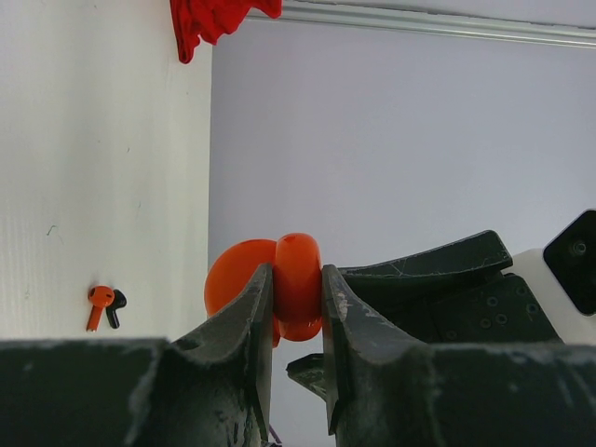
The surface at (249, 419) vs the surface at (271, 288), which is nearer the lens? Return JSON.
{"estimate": "surface at (249, 419)"}
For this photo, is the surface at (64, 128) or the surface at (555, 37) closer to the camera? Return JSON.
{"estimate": "surface at (64, 128)"}
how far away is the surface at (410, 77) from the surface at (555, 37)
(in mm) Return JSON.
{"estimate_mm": 320}
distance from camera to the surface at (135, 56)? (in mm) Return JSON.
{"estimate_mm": 315}
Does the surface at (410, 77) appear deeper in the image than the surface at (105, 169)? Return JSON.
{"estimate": true}
